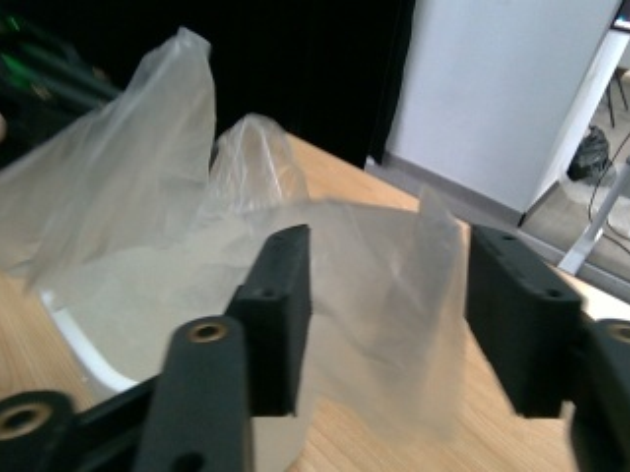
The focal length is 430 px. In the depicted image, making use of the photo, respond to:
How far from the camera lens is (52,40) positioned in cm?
20.1

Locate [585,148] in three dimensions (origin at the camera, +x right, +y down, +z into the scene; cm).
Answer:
(145.2, -47.1, 216.8)

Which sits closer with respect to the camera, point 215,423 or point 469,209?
point 215,423

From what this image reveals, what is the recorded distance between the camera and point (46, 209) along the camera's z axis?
0.17m

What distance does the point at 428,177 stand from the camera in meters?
1.99

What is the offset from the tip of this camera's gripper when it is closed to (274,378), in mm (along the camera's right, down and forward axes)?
(-25, 16, -36)

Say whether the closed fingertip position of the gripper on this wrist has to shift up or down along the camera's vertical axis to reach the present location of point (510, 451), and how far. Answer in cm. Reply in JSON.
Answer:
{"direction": "down", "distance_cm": 15.4}

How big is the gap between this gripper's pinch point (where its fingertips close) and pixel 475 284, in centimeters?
2.6

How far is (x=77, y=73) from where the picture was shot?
0.19m

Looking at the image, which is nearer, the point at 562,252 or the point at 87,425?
the point at 87,425

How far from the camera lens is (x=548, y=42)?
1464 mm

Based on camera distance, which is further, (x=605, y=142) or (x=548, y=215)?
(x=605, y=142)

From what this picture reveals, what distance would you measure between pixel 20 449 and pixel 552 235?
199.0 cm

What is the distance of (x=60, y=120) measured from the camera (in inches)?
6.71

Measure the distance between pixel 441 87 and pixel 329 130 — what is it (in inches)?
20.49

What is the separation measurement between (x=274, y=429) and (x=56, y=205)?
0.16 metres

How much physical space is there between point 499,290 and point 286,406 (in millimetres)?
45

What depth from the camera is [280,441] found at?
257 millimetres

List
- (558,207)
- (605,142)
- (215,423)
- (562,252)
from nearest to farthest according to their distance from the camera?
1. (215,423)
2. (562,252)
3. (558,207)
4. (605,142)

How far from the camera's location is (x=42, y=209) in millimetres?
174

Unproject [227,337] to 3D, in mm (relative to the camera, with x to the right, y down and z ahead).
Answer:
(-13, 15, 66)

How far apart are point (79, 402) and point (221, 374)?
31.0 cm

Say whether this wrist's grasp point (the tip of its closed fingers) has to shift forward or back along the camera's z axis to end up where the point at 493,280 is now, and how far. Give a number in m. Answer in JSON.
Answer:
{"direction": "back", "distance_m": 0.028}

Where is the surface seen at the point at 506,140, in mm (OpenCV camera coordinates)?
(795, -396, 1705)

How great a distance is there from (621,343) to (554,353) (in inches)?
0.45

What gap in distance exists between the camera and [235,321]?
0.07 meters

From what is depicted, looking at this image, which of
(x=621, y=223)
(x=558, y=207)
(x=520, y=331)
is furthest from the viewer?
(x=558, y=207)
